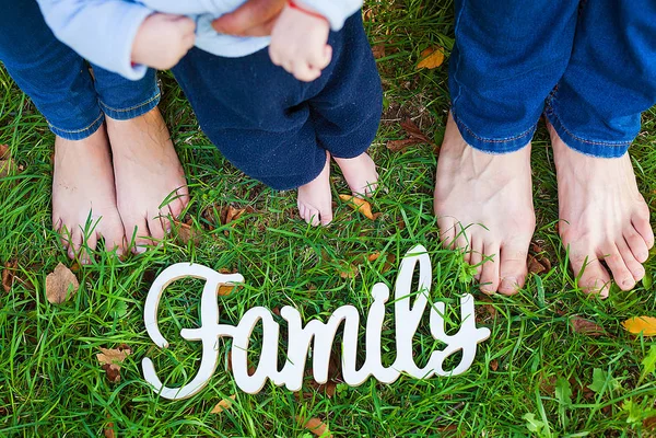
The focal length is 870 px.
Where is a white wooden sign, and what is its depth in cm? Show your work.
Pixel: (316, 334)
Endpoints: (152, 337), (487, 331)
Size in the image = √((487 - 152)² + (337 - 331)²) = 335 px
Real size ≈ 36.0 cm
Distance = focal length · real size / size in the image = 870 · 36.0 / 335 = 93.5 cm
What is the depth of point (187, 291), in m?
0.981
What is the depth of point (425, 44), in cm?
105.1
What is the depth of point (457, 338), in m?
0.939
